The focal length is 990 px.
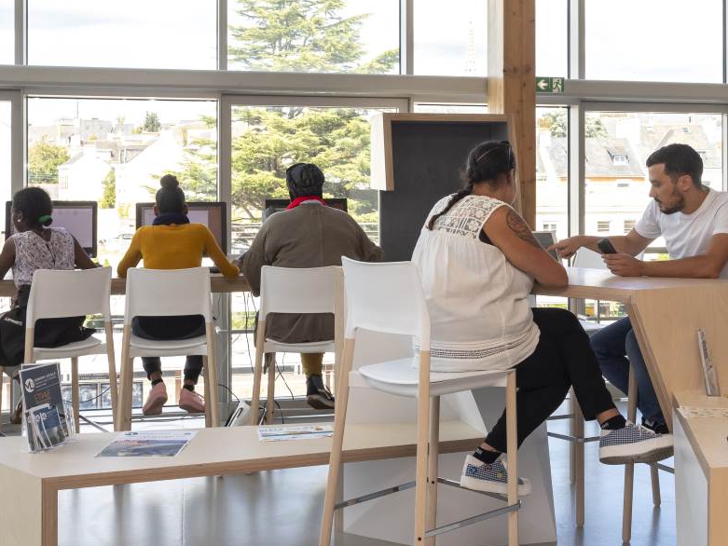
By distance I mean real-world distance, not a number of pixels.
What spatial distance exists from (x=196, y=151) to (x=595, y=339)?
120 inches

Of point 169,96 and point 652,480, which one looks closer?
point 652,480

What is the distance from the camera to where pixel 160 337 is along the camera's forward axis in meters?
4.84

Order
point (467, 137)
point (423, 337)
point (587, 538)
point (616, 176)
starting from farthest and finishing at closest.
point (616, 176)
point (467, 137)
point (587, 538)
point (423, 337)

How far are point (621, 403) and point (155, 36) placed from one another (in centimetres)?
374

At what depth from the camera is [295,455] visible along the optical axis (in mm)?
3348

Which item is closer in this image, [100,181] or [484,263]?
[484,263]

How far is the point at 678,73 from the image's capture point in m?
6.88

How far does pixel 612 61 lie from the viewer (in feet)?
22.3

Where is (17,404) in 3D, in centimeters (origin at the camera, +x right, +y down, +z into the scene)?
(-192, 73, 550)

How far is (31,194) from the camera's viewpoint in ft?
16.1

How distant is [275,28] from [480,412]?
3.51 meters

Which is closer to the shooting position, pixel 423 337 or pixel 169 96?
pixel 423 337

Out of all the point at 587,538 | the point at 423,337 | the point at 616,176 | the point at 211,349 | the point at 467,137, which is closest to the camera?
the point at 423,337

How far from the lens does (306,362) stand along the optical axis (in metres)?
5.72

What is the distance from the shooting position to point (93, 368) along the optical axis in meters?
6.13

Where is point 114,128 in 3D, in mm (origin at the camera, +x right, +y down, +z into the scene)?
(-1530, -888, 6076)

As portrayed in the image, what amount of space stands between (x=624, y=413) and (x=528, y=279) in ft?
11.0

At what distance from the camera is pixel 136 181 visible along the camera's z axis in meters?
6.13

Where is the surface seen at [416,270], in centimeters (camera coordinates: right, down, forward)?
(15, -1, 278)

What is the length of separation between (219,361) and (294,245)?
137cm

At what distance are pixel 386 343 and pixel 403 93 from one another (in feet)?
9.84

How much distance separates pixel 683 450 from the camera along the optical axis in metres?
2.45
